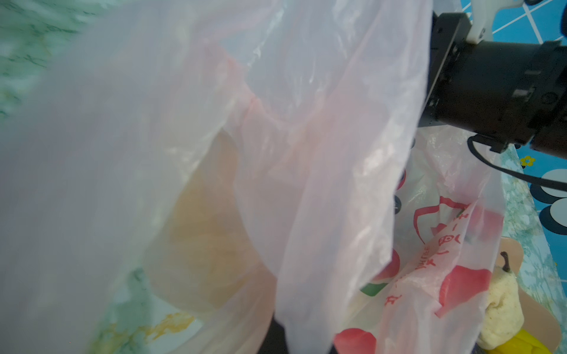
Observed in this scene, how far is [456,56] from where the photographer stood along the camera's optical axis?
0.127 m

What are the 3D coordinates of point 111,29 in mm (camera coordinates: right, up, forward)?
(-138, 98, 151)

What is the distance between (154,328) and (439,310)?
0.618ft

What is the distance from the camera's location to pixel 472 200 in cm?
21.0

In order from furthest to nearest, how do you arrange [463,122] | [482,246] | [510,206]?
[510,206] → [482,246] → [463,122]

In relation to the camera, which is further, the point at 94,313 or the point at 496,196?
the point at 496,196

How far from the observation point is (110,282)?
0.119 m

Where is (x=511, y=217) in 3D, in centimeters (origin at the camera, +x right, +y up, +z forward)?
(51.0, -11.4, 46.2)

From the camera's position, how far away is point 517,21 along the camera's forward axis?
41.9cm

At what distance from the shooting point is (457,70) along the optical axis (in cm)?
12.8

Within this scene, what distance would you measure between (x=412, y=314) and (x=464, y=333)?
0.102 feet

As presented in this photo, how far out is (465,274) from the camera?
15.2 centimetres

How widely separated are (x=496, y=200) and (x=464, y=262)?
8.8cm

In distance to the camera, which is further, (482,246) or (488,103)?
(482,246)

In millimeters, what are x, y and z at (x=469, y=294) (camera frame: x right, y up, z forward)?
(127, -87, 143)

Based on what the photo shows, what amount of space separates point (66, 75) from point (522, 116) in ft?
0.946

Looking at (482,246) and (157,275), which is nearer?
(157,275)

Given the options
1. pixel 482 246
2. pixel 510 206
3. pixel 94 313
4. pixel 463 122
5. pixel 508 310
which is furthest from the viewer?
pixel 510 206

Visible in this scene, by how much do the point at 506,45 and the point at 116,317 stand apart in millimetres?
283

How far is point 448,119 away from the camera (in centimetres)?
14.0

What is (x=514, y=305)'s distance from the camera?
19.9 cm

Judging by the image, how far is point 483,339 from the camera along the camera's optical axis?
0.204m

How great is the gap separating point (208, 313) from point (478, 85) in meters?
0.225
